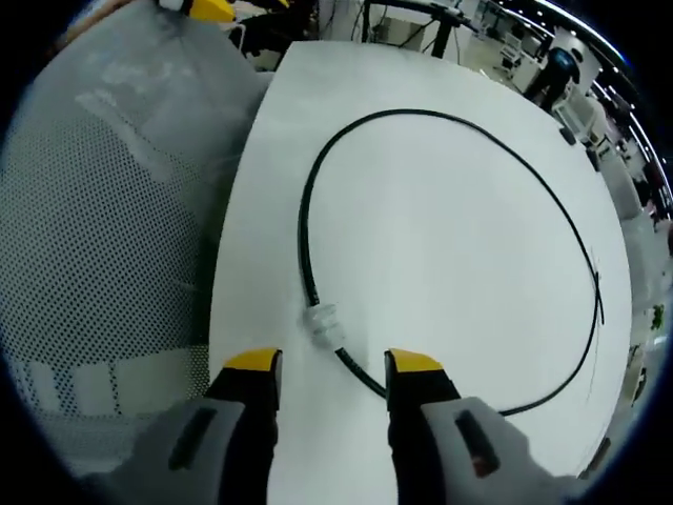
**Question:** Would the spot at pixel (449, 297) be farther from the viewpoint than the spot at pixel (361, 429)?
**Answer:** yes

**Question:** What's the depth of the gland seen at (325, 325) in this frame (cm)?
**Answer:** 14.0 centimetres

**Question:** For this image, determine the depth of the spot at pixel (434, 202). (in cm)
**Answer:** 18.2 centimetres

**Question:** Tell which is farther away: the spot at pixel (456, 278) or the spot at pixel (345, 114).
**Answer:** the spot at pixel (345, 114)

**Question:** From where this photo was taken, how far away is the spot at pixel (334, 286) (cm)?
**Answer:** 15.6 centimetres

